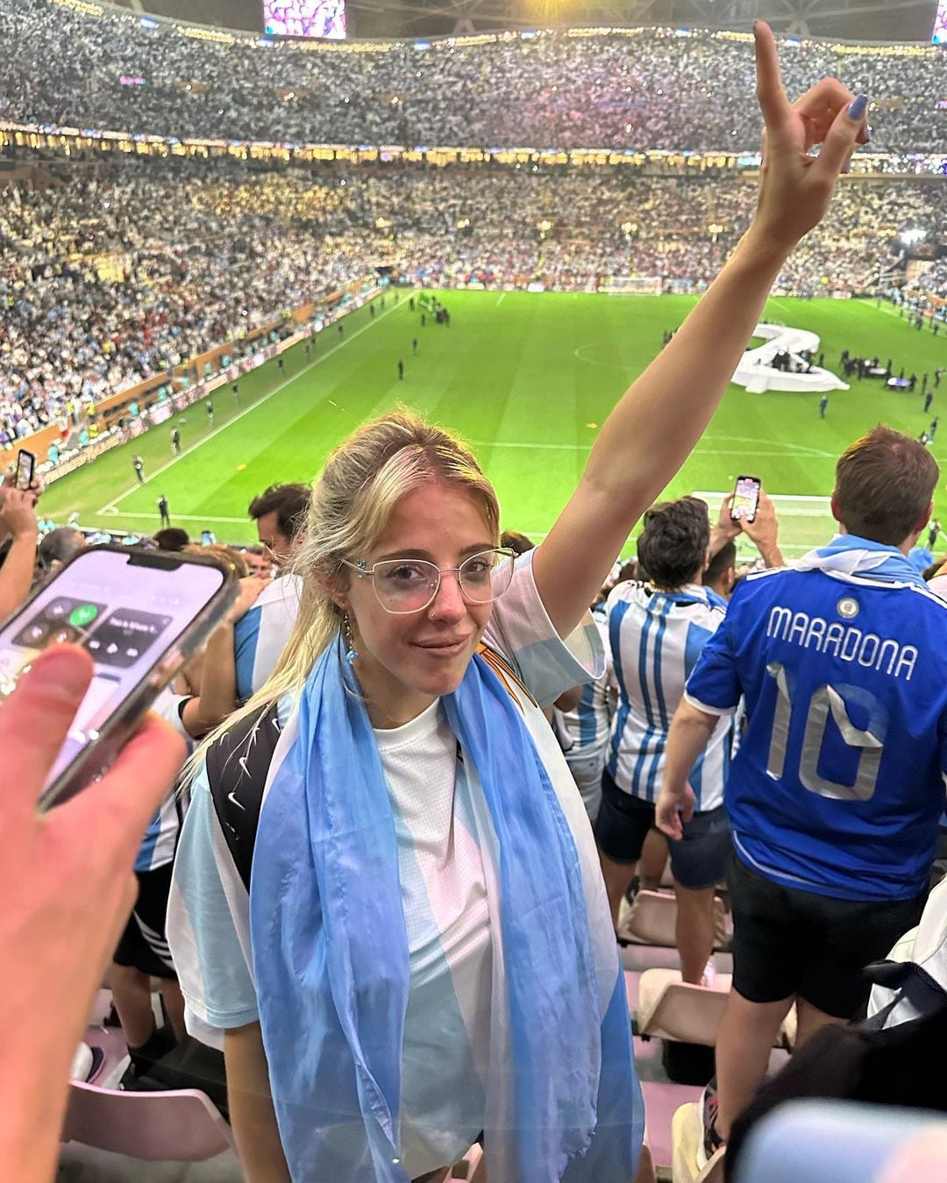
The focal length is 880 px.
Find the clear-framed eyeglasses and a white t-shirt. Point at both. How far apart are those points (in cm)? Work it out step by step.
Clear-framed eyeglasses: pixel (428, 577), depth ≈ 76.8 cm
White t-shirt: pixel (423, 889), depth ≈ 75.3 cm
Gap across the image ≈ 26.8 cm
Depth gap = 76.8 - 75.3 = 1.5 cm
Total distance = √(gap across the image² + depth gap²) = √(26.8² + 1.5²) = 26.8 cm
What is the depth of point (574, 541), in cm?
81.7
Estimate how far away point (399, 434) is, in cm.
79.9
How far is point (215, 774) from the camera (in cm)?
74.9
